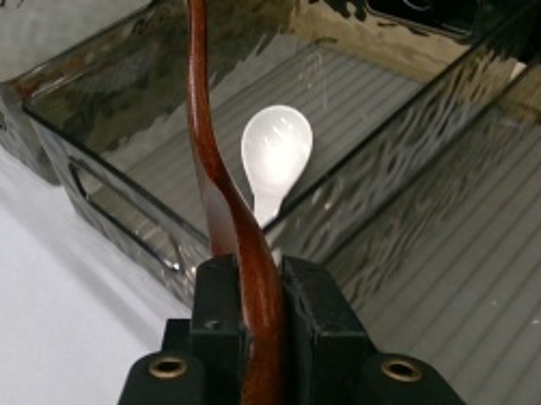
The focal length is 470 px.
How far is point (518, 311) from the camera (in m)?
0.216
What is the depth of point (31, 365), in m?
0.232
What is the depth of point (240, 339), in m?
0.073
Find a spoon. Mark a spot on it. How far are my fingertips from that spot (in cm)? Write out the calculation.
Where the fingertips would meet: at (247, 286), depth ~ 11.2 cm
Spoon: at (276, 145), depth ~ 28.1 cm
Ahead = object depth - fingertip depth = 28.1 - 11.2 = 16.9 cm
Right of the fingertips ~ 3.1 cm
Down from the fingertips ~ -7.5 cm
Straight-line distance = sqrt(ahead**2 + right**2 + down**2) = sqrt(16.9**2 + 3.1**2 + (-7.5)**2) = 18.7 cm
